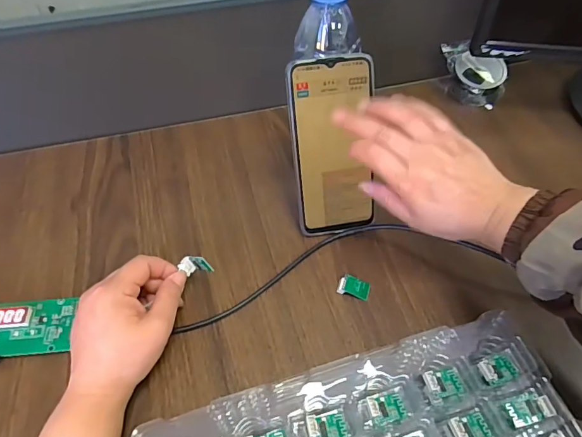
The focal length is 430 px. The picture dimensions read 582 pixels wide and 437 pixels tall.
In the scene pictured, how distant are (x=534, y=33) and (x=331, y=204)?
2.139 feet

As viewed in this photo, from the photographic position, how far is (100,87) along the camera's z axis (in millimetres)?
653

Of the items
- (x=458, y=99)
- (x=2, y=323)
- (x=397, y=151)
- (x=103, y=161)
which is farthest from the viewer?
(x=458, y=99)

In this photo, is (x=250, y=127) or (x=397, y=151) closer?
(x=397, y=151)

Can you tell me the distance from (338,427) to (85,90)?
0.59 m

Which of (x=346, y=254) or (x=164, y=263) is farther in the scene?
(x=346, y=254)

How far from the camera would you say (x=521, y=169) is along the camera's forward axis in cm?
48.4

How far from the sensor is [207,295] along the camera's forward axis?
390 millimetres

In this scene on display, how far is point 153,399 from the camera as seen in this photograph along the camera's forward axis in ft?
1.10

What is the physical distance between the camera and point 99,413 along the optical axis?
287 mm

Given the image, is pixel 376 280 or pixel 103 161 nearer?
pixel 376 280

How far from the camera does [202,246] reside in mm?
424

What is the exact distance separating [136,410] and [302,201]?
22.2cm

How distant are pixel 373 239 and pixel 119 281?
0.23m

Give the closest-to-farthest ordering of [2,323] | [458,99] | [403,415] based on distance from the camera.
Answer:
[403,415], [2,323], [458,99]

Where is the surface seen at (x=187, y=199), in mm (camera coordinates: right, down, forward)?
(-110, -20, 461)

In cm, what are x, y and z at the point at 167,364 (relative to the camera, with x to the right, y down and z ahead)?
(-9.9, 11.8, 35.1)

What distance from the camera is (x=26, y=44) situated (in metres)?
0.56

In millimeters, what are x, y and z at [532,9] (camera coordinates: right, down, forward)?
(439, -379, 770)

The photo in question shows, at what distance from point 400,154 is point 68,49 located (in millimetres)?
508

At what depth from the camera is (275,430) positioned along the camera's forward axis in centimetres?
28.4

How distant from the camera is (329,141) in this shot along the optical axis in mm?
391

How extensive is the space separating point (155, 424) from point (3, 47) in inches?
20.55
